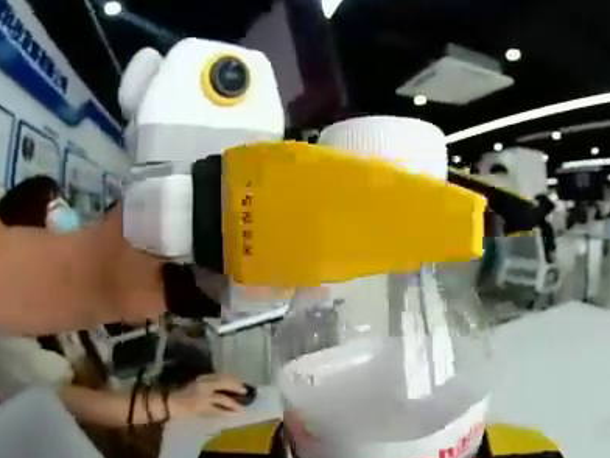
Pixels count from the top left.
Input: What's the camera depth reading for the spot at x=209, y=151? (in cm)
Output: roughly 14.6 centimeters
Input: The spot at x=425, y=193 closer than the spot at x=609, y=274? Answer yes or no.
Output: yes
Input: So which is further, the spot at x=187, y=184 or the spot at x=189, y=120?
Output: the spot at x=189, y=120
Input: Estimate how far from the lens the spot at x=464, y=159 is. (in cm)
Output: roughly 500.9 centimeters
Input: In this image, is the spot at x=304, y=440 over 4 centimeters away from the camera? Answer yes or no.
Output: yes
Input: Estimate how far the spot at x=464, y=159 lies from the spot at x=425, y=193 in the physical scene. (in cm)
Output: roughly 572.7 centimeters
